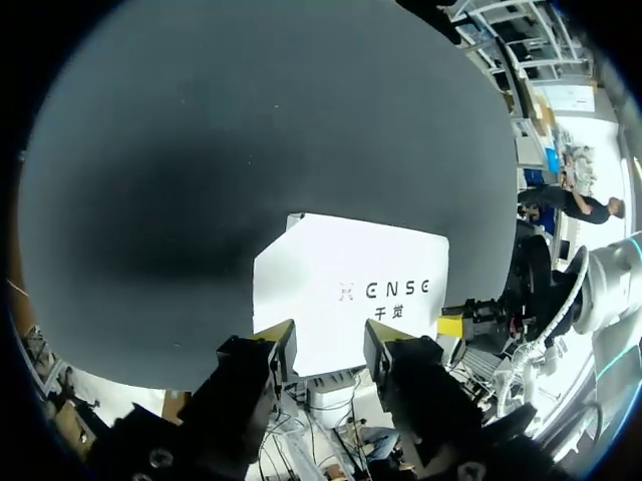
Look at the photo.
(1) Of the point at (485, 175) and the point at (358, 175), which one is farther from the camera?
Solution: The point at (485, 175) is further.
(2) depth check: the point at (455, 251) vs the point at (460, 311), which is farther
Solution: The point at (455, 251) sits farther back.
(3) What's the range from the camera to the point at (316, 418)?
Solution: Looks like 902 mm.
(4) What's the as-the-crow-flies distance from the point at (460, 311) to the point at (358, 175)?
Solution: Around 218 mm.
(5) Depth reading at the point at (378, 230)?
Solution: 202 mm from the camera.
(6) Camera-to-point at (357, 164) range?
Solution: 221 mm from the camera.
